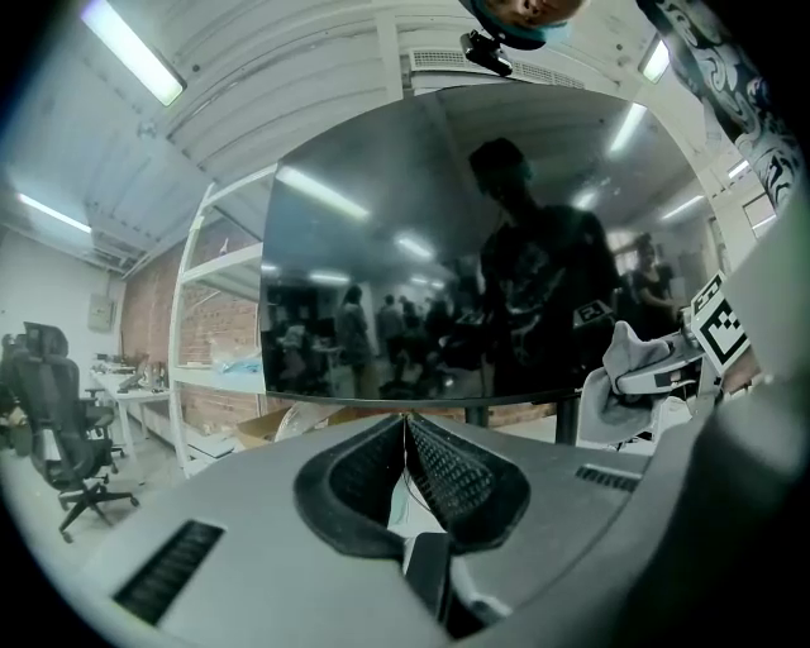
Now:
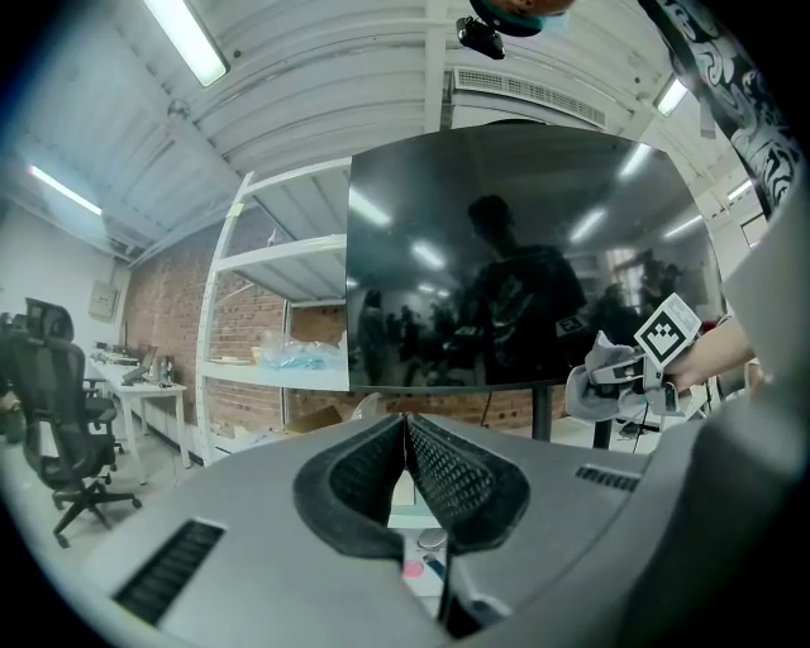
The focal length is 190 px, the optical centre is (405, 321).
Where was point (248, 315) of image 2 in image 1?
[228, 319]
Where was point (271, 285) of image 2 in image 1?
[237, 290]
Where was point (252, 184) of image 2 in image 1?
[211, 195]
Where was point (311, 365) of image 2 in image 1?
[250, 369]
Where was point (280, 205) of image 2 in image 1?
[240, 212]
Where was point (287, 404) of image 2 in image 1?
[264, 404]
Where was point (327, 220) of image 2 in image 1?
hidden
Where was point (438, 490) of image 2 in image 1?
on the gripper
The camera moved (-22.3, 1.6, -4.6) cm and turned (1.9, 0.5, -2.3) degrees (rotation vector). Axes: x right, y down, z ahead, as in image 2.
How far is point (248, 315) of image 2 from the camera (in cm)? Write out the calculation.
Match in image 1: (228, 319)
Lens distortion: too large to triangulate
Estimated depth ≈ 129.1 cm
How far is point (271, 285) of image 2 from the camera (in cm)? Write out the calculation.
Match in image 1: (237, 290)
Lens distortion: too large to triangulate
Estimated depth ≈ 90.7 cm
